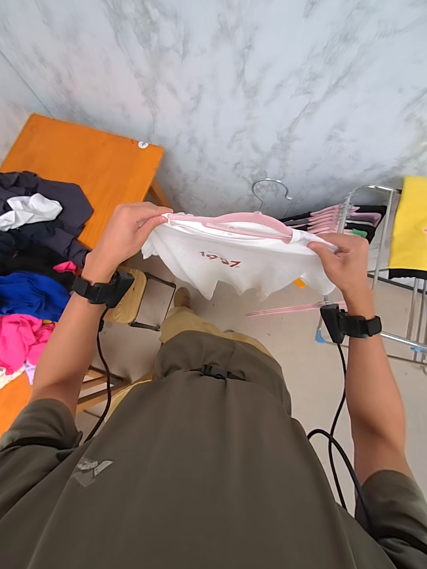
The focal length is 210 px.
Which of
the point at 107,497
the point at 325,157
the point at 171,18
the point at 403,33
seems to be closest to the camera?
the point at 107,497

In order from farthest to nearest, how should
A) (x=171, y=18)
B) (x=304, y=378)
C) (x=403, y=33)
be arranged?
1. (x=304, y=378)
2. (x=171, y=18)
3. (x=403, y=33)

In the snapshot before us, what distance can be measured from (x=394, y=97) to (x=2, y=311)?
1.14 meters

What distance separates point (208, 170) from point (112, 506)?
1047 millimetres

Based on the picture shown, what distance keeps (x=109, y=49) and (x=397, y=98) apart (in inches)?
31.12

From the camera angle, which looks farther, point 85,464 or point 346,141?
point 346,141

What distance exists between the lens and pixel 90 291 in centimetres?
32.4

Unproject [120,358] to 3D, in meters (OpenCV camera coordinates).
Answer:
(-0.593, 0.471, 1.356)

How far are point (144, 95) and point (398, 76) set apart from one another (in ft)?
2.37

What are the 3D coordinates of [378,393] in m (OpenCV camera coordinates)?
(0.253, 0.168, 0.326)

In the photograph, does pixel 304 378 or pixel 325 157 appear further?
pixel 304 378

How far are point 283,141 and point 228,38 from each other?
30.8 cm

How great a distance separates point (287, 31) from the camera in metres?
0.47

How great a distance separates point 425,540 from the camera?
0.650 ft

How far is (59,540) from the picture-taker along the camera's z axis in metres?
0.14

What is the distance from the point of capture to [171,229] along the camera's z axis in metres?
0.39

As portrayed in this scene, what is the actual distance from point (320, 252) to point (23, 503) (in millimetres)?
432

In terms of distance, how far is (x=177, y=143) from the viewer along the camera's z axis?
2.846 ft

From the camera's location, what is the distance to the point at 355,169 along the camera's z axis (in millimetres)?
724

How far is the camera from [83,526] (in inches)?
5.84

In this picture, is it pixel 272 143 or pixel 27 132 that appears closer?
pixel 272 143

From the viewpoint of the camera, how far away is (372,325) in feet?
1.11

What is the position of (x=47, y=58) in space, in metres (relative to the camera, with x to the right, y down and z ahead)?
(-0.537, -0.734, 0.688)
